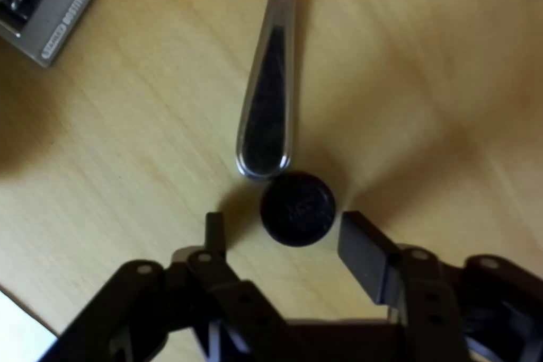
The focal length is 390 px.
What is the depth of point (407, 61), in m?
0.157
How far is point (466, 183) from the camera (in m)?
0.165
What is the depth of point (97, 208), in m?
0.170
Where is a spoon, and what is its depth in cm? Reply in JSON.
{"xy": [270, 86], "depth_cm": 15.6}
